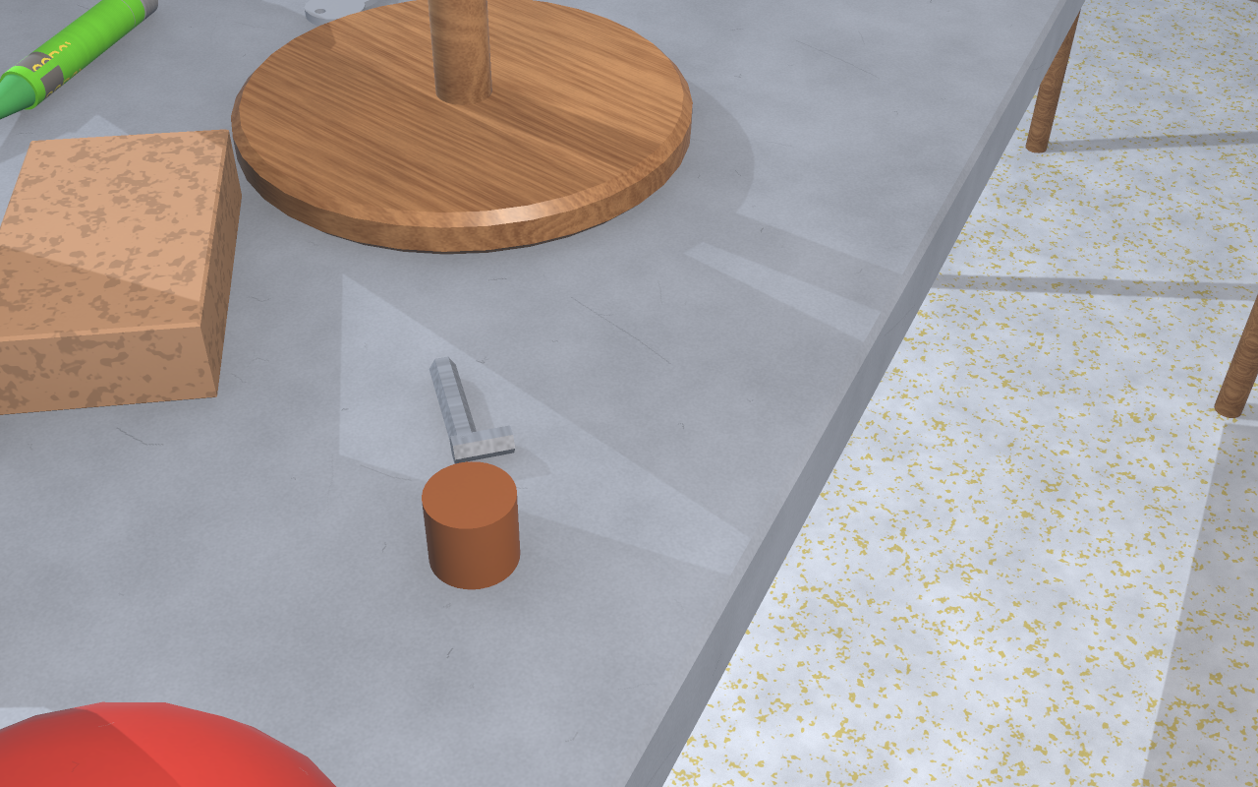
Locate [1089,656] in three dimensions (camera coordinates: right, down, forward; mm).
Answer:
(400, 229, 1186)

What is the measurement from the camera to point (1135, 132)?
1875mm

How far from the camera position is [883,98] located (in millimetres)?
459

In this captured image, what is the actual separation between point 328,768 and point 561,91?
242mm

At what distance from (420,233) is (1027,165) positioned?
156.1cm

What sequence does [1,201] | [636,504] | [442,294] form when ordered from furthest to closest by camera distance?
[1,201]
[442,294]
[636,504]

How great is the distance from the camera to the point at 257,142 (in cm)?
40.5

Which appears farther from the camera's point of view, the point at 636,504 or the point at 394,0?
the point at 394,0

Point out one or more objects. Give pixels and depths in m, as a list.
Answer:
- box (117, 271): 0.338 m
- hex key (462, 418): 0.325 m

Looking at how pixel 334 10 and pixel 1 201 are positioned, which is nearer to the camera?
pixel 1 201

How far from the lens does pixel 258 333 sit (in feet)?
1.175

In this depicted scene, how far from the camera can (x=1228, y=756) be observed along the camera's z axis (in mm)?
1111

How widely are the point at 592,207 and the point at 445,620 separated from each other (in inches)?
5.76

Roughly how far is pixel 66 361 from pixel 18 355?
11mm

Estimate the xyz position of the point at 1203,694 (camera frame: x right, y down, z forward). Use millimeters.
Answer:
(487, 255, 1158)

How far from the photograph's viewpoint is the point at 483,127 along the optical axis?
1.356ft

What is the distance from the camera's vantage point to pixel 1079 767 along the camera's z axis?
1.101m

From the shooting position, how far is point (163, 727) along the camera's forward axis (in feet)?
0.594
